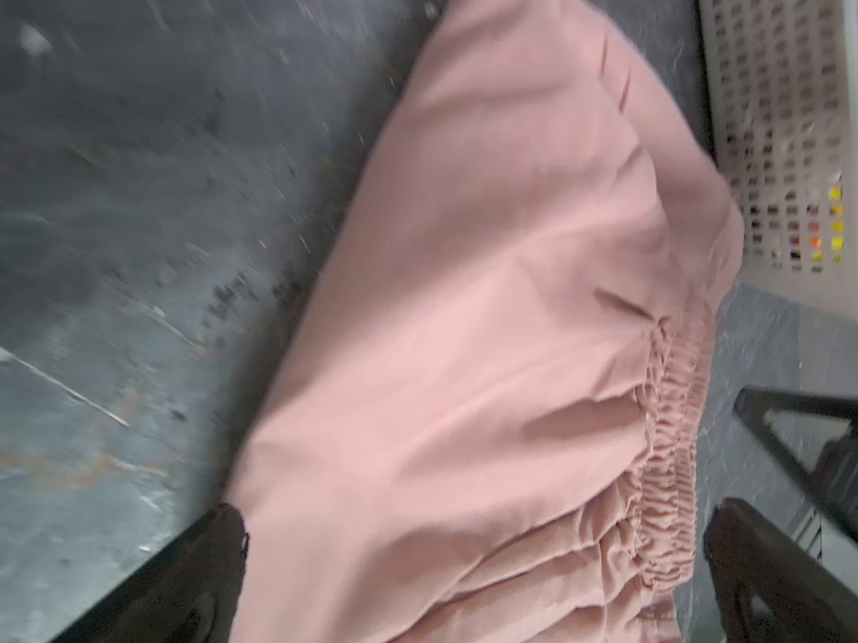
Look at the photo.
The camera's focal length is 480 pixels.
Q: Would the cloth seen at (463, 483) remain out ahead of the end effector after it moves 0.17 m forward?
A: No
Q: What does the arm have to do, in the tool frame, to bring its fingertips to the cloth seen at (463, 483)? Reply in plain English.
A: Move 0.005 m to the left, 0.070 m down and 0.073 m forward.
